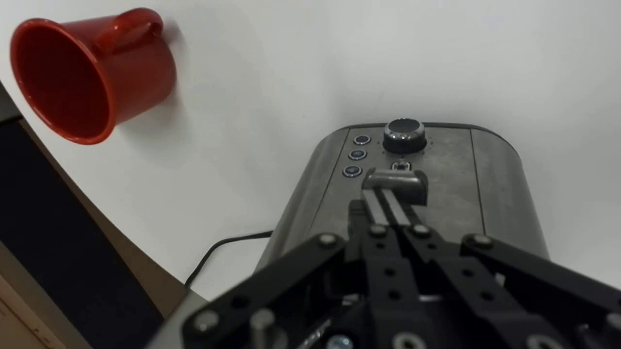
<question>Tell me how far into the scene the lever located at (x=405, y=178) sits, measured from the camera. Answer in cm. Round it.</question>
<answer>about 18 cm</answer>
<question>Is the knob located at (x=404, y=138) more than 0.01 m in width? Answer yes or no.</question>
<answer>yes</answer>
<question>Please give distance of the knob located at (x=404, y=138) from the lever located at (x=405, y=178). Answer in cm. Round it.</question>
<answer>about 5 cm</answer>
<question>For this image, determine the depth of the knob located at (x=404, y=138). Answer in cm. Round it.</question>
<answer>about 22 cm</answer>
